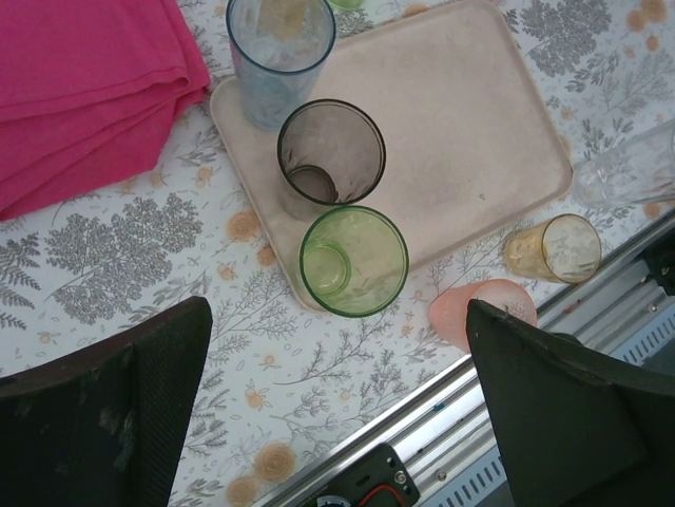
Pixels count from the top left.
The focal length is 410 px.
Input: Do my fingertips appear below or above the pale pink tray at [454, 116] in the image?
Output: The fingertips appear below the pale pink tray at [454, 116] in the image.
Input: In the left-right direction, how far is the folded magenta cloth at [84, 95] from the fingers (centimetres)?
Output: 23.4 cm to the left, approximately.
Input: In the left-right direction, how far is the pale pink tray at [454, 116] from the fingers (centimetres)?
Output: 13.8 cm to the right, approximately.
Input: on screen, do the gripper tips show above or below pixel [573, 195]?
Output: The gripper tips appear below pixel [573, 195] in the picture.
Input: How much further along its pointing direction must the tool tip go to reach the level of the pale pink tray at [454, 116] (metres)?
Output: Something like 0.363 m.
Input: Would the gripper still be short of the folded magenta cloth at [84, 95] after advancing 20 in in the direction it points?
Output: no
